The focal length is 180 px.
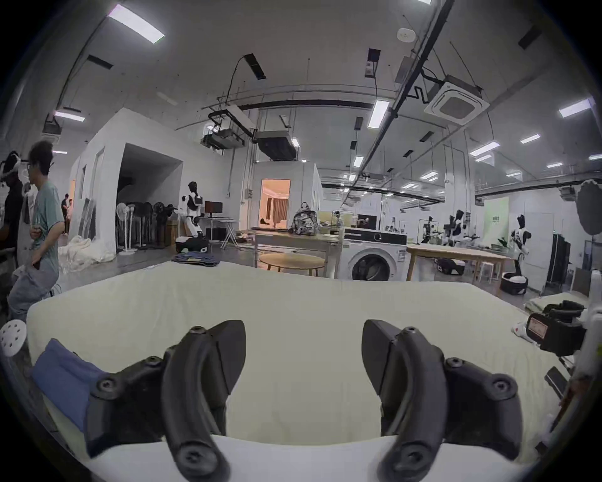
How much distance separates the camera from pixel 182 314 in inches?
16.98

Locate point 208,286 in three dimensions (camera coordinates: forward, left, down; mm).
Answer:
(665, 388, 189)

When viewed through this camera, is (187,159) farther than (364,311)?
Yes

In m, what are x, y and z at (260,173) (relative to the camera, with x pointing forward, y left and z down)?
(6.504, 1.599, -2.645)

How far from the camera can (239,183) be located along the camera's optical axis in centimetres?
587.9

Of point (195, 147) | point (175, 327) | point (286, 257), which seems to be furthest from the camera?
point (195, 147)

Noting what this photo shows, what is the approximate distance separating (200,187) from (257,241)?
439.0cm

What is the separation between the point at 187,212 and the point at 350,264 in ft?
11.187

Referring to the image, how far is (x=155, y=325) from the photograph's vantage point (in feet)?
1.133

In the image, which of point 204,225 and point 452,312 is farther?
point 204,225

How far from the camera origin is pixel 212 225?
521.5 cm

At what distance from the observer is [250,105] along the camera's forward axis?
344.1 cm

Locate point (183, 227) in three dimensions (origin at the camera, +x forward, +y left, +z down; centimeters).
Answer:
(433.9, 333.3, -40.9)

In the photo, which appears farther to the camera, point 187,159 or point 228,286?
point 187,159

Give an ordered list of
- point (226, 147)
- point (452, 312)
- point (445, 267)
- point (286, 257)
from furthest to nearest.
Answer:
1. point (226, 147)
2. point (445, 267)
3. point (286, 257)
4. point (452, 312)

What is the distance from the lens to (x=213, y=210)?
513.2 cm

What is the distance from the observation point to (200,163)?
4.648 metres

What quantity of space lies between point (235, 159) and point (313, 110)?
347.8 centimetres

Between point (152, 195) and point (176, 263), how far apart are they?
17.752 feet

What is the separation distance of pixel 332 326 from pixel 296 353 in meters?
0.169

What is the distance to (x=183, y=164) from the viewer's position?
4011mm

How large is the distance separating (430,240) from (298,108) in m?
7.033

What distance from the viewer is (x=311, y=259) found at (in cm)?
200.3
